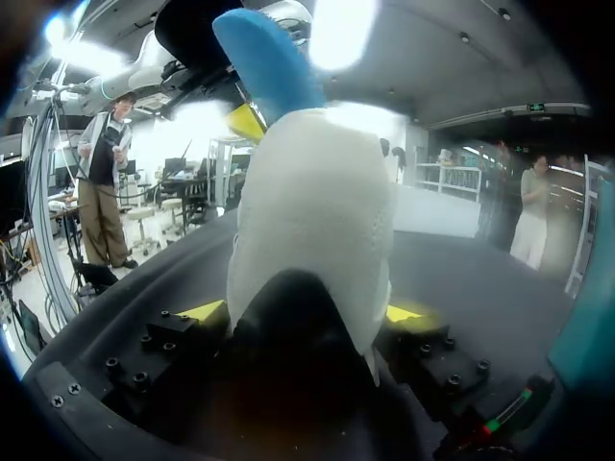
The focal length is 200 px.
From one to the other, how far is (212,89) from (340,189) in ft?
0.474

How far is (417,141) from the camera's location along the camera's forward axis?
166.48 inches

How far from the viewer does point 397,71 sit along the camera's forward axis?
2.718 metres

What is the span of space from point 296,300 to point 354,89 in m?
5.537

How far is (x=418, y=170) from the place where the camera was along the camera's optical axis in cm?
440.2

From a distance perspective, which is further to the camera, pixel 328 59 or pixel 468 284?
pixel 328 59

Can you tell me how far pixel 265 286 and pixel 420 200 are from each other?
0.431 metres

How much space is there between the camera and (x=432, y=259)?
0.256 meters

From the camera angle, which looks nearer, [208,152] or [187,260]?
[187,260]

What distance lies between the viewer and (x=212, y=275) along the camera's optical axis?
7.13 inches

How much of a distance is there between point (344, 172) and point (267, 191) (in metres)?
0.026

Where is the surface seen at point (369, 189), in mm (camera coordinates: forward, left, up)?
(66, -24, 15)

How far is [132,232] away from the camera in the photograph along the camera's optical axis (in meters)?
2.130

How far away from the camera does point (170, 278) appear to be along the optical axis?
0.538 ft

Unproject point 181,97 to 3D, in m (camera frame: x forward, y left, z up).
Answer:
(0.121, 0.101, 0.114)

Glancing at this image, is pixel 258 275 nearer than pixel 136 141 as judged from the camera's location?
Yes

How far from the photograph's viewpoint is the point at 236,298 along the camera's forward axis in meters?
0.073

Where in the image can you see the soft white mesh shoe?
(313, 211)
